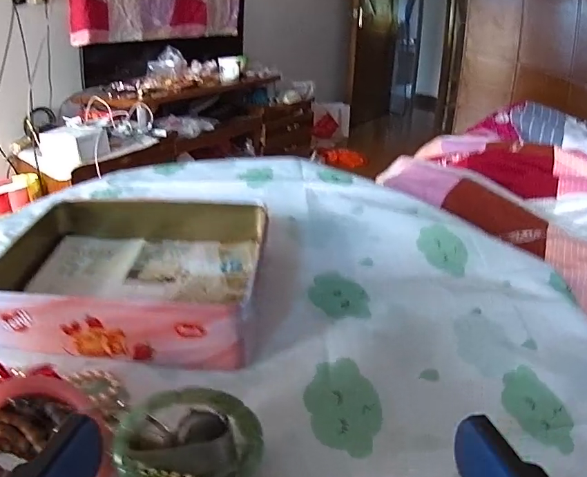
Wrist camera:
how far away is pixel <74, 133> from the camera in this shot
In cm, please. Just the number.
115.8
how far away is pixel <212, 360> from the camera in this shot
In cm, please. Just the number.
23.8
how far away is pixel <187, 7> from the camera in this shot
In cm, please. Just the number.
162.5
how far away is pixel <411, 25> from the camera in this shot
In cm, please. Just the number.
401.1
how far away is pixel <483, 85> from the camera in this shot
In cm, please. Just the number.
270.7
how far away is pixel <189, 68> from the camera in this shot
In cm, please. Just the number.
155.7
